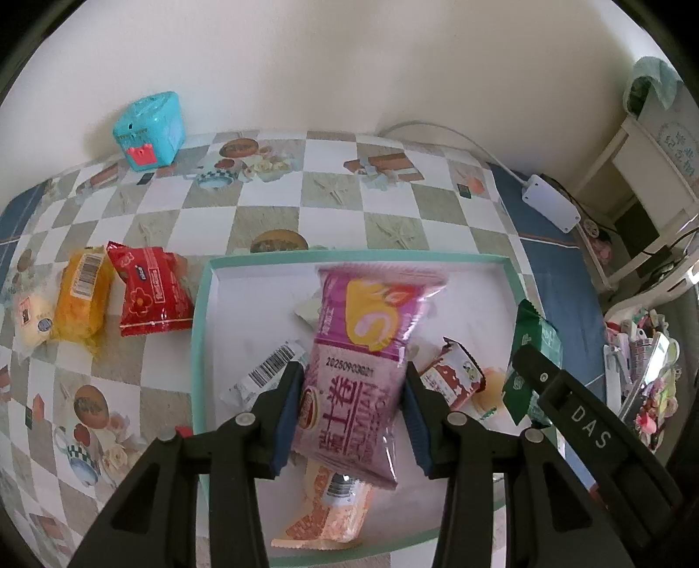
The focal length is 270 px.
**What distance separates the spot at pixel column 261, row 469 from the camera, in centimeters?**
6.3

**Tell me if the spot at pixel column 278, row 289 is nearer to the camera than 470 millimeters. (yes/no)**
Yes.

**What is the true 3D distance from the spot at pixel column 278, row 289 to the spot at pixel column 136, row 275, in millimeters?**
116

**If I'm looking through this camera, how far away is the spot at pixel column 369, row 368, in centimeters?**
9.8

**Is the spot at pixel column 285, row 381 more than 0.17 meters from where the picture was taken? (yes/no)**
No.

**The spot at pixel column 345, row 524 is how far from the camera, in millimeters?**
121

